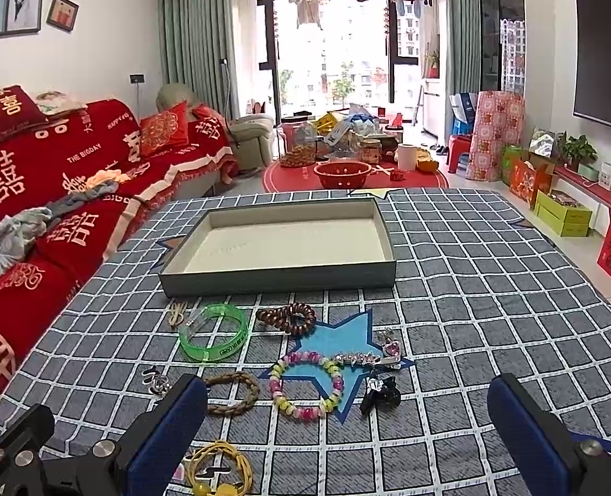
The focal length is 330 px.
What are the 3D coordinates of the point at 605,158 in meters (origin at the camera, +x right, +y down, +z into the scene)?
(2.001, -0.703, 1.524)

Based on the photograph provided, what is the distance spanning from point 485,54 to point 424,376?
366.4cm

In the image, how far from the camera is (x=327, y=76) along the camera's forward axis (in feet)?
14.346

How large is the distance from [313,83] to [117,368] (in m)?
4.884

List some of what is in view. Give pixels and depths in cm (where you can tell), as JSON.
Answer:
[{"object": "dark bead bracelet", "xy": [286, 316]}, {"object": "shallow grey-green tray", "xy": [279, 282], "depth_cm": 38.3}, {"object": "pastel bead bracelet", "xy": [306, 392]}, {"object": "brown braided bracelet", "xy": [233, 392]}, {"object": "black clip", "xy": [379, 392], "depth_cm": 23.6}, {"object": "green bangle", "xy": [213, 331]}]

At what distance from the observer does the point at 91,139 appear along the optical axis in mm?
1716

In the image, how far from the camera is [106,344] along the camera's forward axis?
33.4 cm

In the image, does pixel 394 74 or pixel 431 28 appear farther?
pixel 394 74

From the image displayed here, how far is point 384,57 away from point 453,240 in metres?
4.721

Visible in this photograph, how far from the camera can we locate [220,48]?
3.027 m

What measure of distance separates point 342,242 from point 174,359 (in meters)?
0.284

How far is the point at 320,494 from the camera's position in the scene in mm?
177

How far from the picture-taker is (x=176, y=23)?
112.01 inches

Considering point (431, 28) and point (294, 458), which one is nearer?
point (294, 458)

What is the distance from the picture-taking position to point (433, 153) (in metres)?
3.416

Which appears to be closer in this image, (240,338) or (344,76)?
(240,338)

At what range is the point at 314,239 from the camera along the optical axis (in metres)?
0.502

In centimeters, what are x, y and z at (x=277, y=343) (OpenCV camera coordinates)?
(-2.9, 9.3, 31.7)
